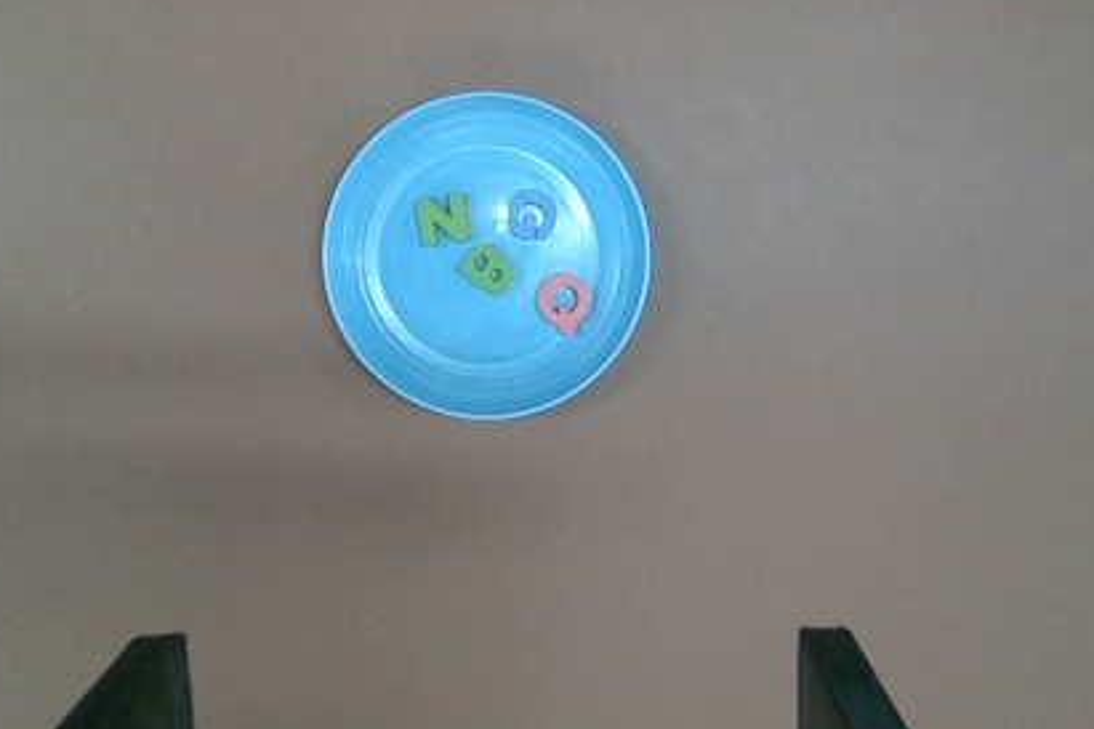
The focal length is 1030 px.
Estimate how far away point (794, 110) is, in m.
0.648
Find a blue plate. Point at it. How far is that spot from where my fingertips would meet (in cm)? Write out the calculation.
Where the fingertips would meet: pixel (494, 647), depth ≈ 16.4 cm
Blue plate: pixel (488, 230), depth ≈ 64.2 cm
Ahead = object depth − fingertip depth = 64.2 − 16.4 = 47.8 cm
Right of the fingertips ≈ -3.5 cm
Down from the fingertips ≈ -8.6 cm
Total distance = √(ahead² + right² + down²) = √(47.8² + (-3.5)² + (-8.6)²) = 48.7 cm
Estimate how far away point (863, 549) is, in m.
0.654
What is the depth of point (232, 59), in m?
0.643
